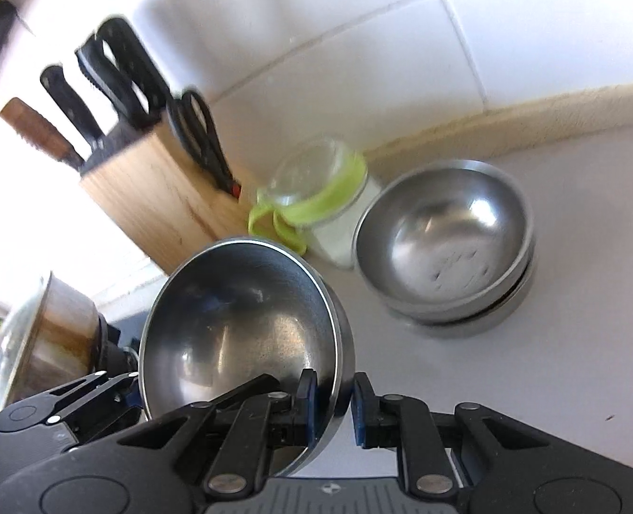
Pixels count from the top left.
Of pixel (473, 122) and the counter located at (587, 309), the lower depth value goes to the counter located at (587, 309).
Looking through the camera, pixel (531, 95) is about 26.0 cm away.
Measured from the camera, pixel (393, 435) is 8.5 cm away.
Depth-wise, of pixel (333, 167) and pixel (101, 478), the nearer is pixel (101, 478).
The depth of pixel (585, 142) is 25.3 cm.
